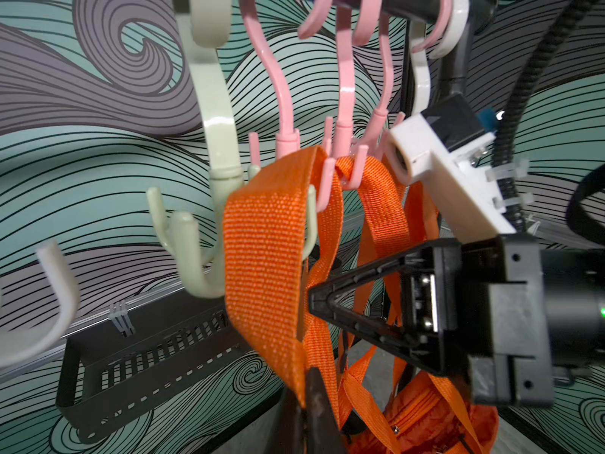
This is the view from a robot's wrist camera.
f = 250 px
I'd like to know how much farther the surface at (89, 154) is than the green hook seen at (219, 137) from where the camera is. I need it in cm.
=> 23.2
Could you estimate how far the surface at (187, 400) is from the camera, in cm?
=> 53.6
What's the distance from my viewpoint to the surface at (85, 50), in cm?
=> 30.5
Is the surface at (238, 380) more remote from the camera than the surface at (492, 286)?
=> Yes
